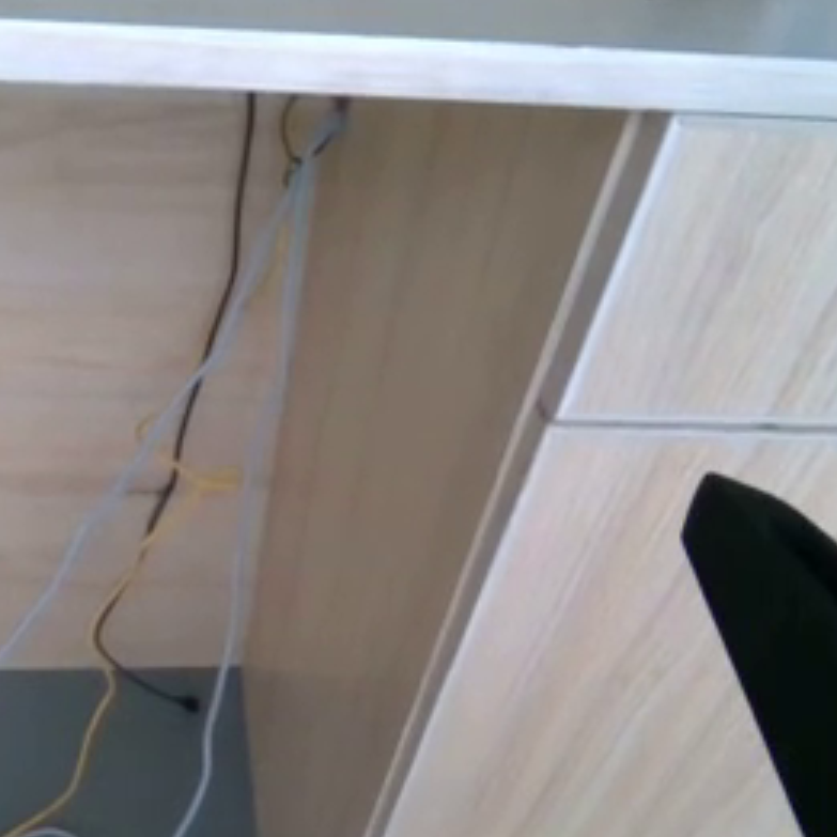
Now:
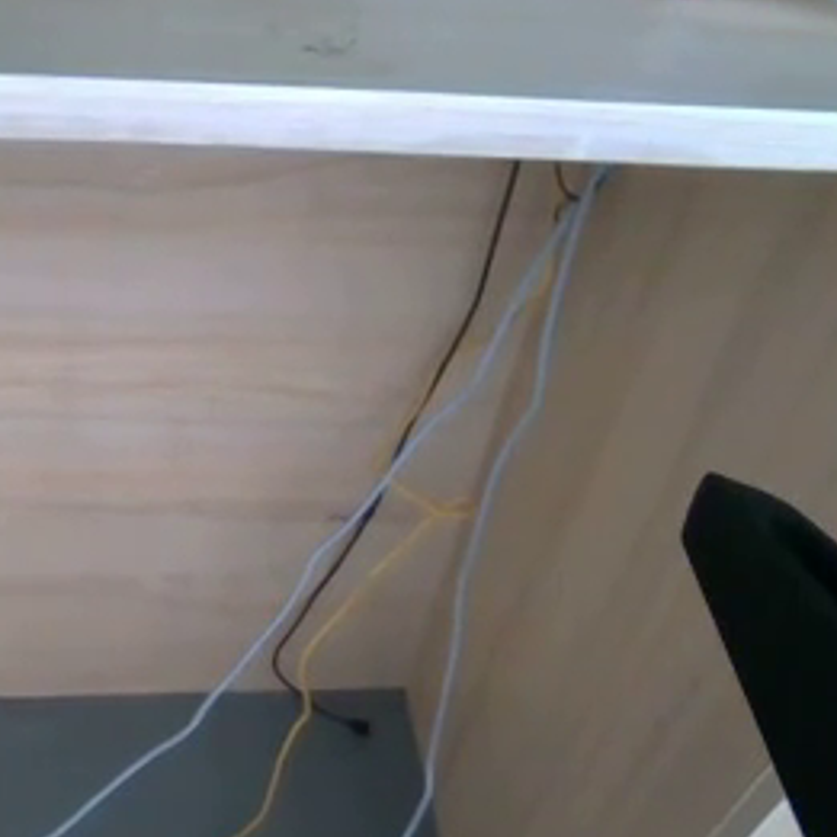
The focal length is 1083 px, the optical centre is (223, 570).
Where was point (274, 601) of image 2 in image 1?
[90, 576]
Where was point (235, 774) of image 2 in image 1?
[56, 749]
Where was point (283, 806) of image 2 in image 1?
[100, 782]
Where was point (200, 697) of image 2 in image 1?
[31, 673]
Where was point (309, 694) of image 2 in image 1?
[142, 671]
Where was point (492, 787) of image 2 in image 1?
[279, 762]
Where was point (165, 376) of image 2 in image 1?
out of view
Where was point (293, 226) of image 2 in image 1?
[36, 191]
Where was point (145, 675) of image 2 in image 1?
out of view
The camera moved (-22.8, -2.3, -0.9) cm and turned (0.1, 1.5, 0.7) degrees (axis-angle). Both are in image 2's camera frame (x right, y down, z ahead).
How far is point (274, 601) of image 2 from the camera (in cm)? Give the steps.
Match in image 1: (90, 576)
Lens distortion: small
Without the rotation = (90, 576) rotated by (-0.1, -1.5, -0.7) degrees = (61, 580)
Parallax in x = 61 - 274 = -213 px
Pixels from centre = 61 - 223 = -162 px
Depth = (focal length * move right - pixels from centre * move ahead) / parallax = (1083 * (-22.8) - (-162) * (-0.9)) / (-213) = (-24692.4 - 145.8) / (-213) = -24838.2 / (-213) = 116.6 cm
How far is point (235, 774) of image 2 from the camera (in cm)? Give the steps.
Match in image 1: (56, 749)
Lens distortion: small
Without the rotation = (56, 749) rotated by (-0.1, -1.5, -0.7) degrees = (29, 754)
Parallax in x = 29 - 235 = -206 px
Pixels from centre = 29 - 223 = -194 px
Depth = (focal length * move right - pixels from centre * move ahead) / parallax = (1083 * (-22.8) - (-194) * (-0.9)) / (-206) = (-24692.4 - 174.6) / (-206) = -24867 / (-206) = 120.7 cm
